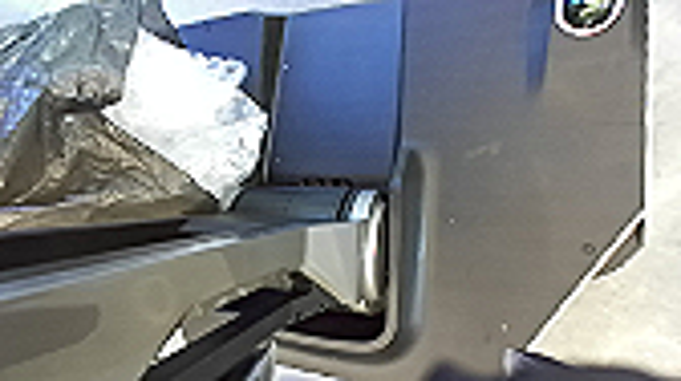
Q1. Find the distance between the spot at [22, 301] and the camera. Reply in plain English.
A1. Maybe 10.6 centimetres.

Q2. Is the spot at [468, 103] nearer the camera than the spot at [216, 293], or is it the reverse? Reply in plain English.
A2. The spot at [216, 293].

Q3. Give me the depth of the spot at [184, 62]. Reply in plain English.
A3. Looks like 32.4 centimetres.

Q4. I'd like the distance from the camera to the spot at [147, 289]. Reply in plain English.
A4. Somewhere near 14.4 centimetres.

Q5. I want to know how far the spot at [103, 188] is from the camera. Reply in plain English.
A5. Looks like 25.4 centimetres.

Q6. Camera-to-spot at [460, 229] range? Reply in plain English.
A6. The depth is 36.9 centimetres.

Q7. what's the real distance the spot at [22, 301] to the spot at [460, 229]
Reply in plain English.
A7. 33.9 centimetres or so.

